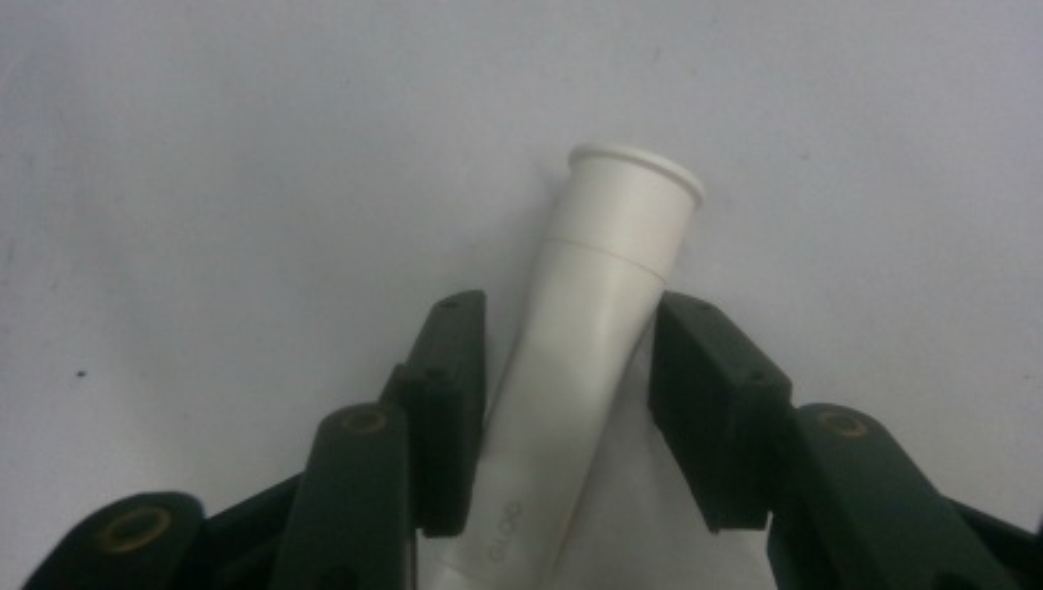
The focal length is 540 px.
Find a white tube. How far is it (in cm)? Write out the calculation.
Pixel: (630, 197)
Endpoints: (509, 359), (614, 393)
Size in the image = sqrt((614 - 509)^2 + (393 - 359)^2) = 110 px
True size ≈ 2.0 cm
Distance from the camera = focal length * true size / size in the image = 540 * 2.0 / 110 = 9.8 cm
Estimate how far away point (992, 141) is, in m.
0.113
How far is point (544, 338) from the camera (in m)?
0.094
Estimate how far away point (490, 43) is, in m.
0.126
